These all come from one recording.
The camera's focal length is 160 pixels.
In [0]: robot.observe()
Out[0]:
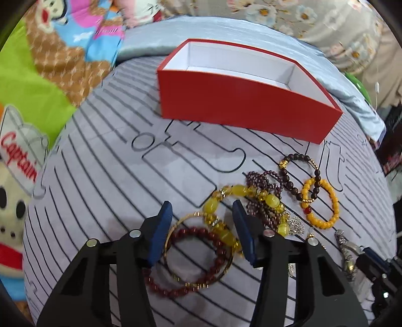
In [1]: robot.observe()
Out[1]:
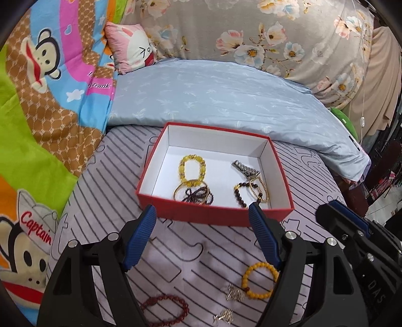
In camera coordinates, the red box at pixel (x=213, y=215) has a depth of 20 centimetres.
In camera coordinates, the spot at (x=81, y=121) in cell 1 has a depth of 33 centimetres.
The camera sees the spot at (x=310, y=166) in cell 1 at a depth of 36 centimetres.
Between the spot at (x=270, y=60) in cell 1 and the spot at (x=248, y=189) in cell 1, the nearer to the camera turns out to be the spot at (x=248, y=189) in cell 1.
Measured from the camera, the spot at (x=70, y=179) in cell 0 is 12 centimetres away.
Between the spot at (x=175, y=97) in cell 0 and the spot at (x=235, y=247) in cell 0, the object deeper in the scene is the spot at (x=175, y=97) in cell 0.
